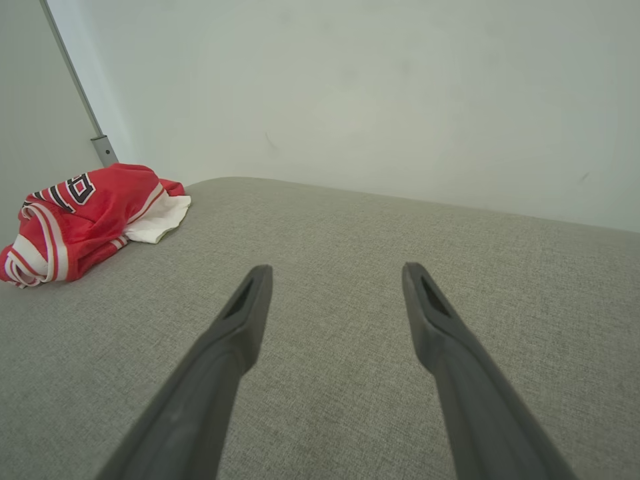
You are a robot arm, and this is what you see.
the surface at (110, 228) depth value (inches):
14.3
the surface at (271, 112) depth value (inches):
25.6
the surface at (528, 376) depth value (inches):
6.6
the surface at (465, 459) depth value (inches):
2.3
